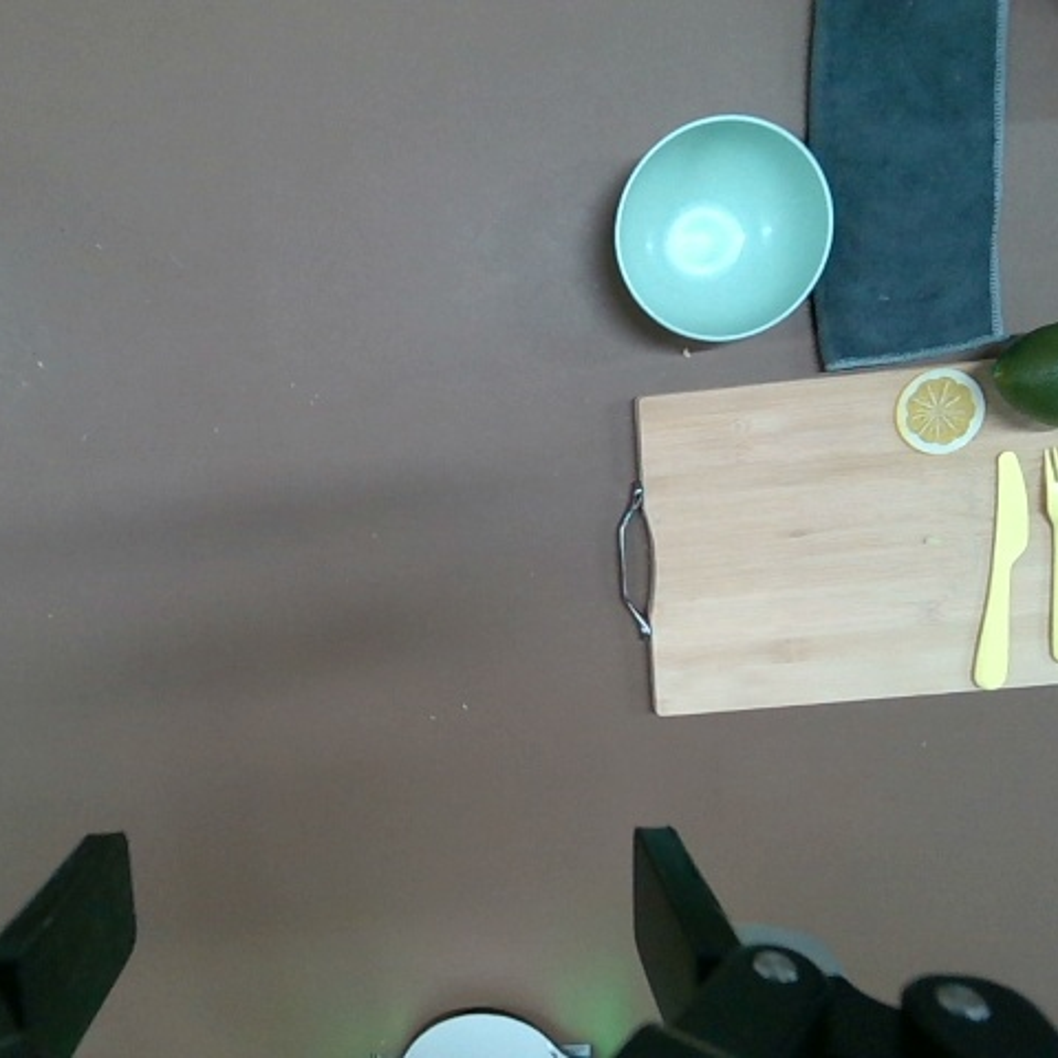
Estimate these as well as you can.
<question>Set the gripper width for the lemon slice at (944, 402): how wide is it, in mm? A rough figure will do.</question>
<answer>59</answer>
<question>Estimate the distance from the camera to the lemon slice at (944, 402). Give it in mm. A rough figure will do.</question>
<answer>576</answer>
